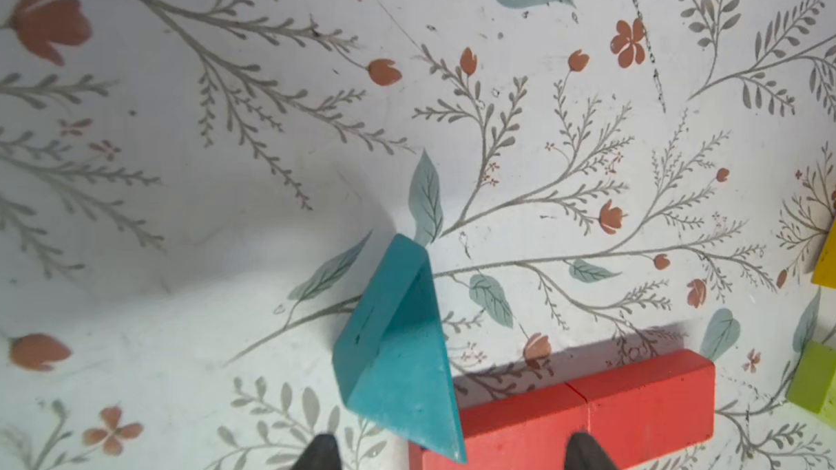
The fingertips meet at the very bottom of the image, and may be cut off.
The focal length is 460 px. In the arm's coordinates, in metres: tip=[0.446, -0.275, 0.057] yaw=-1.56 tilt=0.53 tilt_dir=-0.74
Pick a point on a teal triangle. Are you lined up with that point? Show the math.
Teal triangle: at (392, 361)
Spot straight below the gripper: (424, 398)
Offset right in the picture ≈ -0.008 m
Offset up in the picture ≈ 0.010 m
Picture right, in the arm's axes = (cos(yaw), sin(yaw)) = (cos(-1.56), sin(-1.56)) = (0.011, -1.000)
Picture up, in the arm's axes = (-sin(yaw), cos(yaw)) = (1.000, 0.011)
Move = offset right * picture right + offset up * picture up = -0.008 * (0.011, -1.000) + 0.010 * (1.000, 0.011) = (0.010, 0.008) m
Target = tip + move = (0.446, -0.275) + (0.010, 0.008) = (0.456, -0.267) m
Length of the move = sqrt(0.010^2 + 0.008^2) = 0.013 m
Lined up (within 0.02 m)? 0.013 < 0.02, so yes
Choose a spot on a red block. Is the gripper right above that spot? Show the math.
Red block: at (653, 398)
Spot straight below the gripper: (424, 398)
Offset right in the picture ≈ 0.091 m
Offset up in the picture ≈ -0.026 m
Picture right, in the arm's axes = (cos(yaw), sin(yaw)) = (cos(-1.56), sin(-1.56)) = (0.011, -1.000)
Picture up, in the arm's axes = (-sin(yaw), cos(yaw)) = (1.000, 0.011)
Move = offset right * picture right + offset up * picture up = 0.091 * (0.011, -1.000) + (-0.026) * (1.000, 0.011) = (-0.025, -0.091) m
Target = tip + move = (0.446, -0.275) + (-0.025, -0.091) = (0.421, -0.366) m
Length of the move = sqrt((-0.025)^2 + (-0.091)^2) = 0.094 m
Lined up (within 0.02 m)? 0.094 >= 0.02, so no
